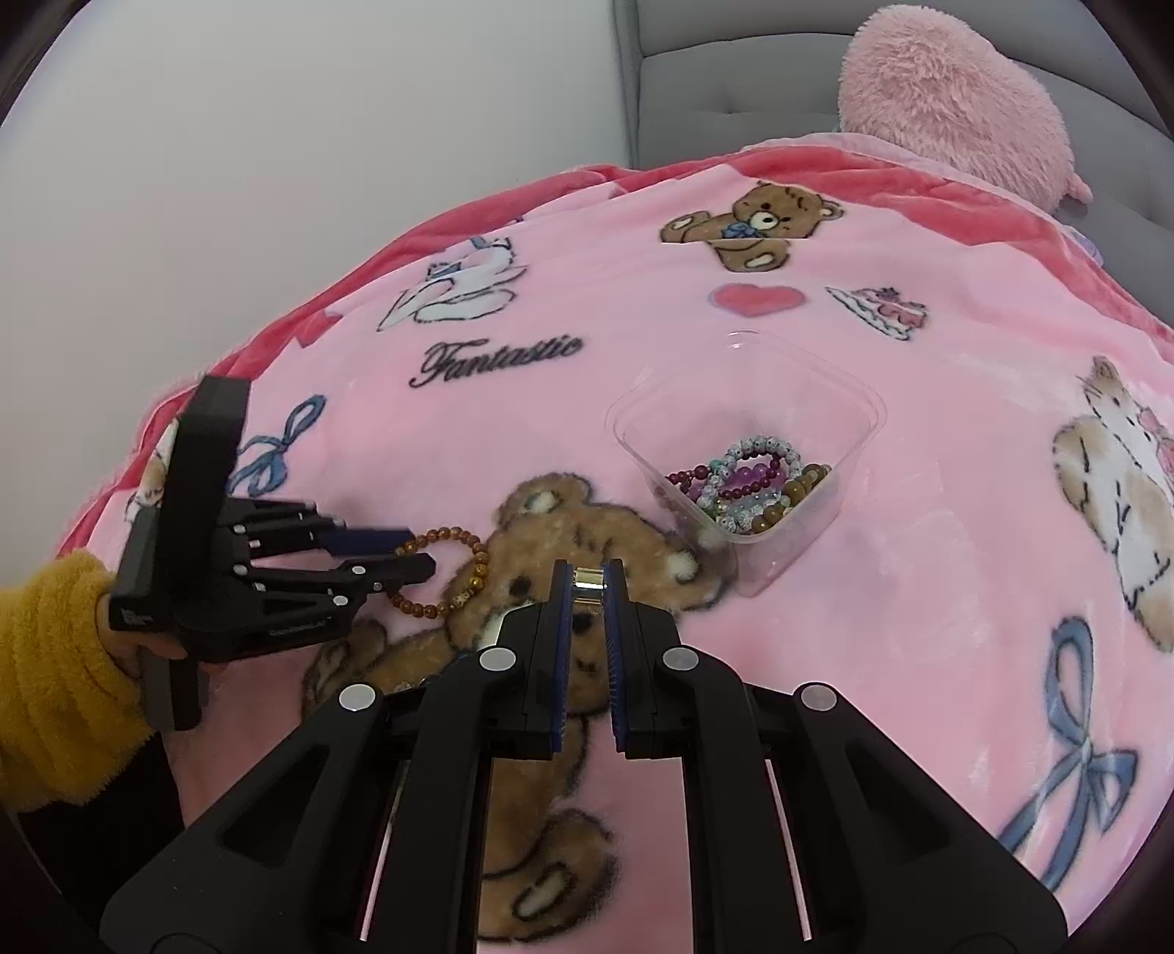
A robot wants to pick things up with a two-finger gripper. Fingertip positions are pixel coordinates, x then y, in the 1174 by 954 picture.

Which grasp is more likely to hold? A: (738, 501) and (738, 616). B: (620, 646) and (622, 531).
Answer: A

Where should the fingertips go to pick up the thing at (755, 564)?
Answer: [[666, 541], [856, 527]]

